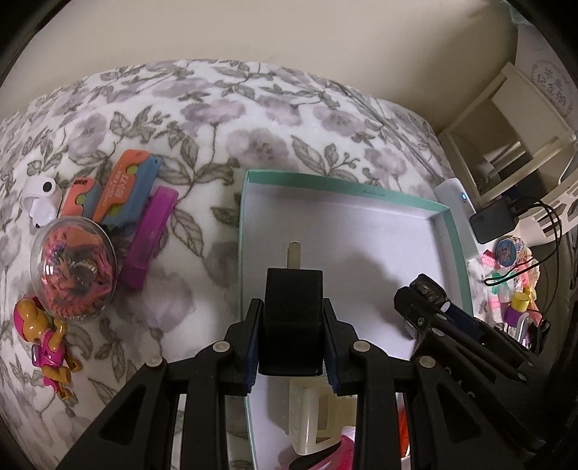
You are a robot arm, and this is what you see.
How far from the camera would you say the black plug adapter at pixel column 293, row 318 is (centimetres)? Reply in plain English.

Roughly 9.4 centimetres.

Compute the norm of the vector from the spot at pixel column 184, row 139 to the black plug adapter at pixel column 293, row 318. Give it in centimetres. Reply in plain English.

Somewhere around 18.5 centimetres.

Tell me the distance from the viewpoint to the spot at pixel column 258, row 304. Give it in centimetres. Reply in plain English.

Approximately 10.8 centimetres.

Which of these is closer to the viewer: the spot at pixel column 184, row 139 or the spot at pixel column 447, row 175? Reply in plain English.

the spot at pixel column 184, row 139

